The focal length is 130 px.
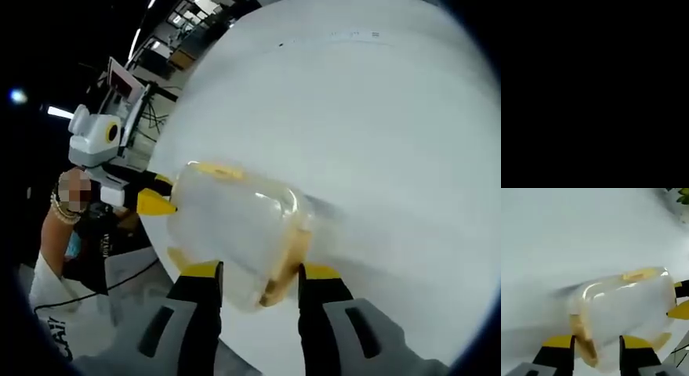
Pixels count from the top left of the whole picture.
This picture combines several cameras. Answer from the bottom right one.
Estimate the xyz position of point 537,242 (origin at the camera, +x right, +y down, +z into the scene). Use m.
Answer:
(-0.087, -0.059, 0.169)

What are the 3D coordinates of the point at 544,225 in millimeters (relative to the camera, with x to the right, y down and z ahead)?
(-81, -90, 178)

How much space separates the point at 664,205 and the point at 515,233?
1.917 ft

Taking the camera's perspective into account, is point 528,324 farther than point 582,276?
No

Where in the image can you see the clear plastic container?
(627, 305)

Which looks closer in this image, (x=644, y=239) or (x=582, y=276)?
(x=582, y=276)

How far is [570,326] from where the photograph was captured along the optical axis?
0.176 m

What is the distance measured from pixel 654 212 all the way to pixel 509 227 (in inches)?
16.76

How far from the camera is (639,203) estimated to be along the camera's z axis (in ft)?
1.044

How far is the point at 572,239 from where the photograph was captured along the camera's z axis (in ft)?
0.649

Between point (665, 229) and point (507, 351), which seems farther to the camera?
point (665, 229)

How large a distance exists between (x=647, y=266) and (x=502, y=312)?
0.300 metres

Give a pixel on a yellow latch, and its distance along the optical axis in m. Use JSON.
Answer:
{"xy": [585, 345], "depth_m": 0.107}

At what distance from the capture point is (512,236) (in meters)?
0.151

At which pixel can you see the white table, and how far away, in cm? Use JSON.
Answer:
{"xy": [516, 218], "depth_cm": 15.5}

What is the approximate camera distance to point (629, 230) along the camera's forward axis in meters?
0.269

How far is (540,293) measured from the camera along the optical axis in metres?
0.164

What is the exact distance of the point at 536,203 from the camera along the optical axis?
0.567 ft

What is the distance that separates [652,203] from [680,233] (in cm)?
21.6

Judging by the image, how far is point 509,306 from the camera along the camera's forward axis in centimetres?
14.0
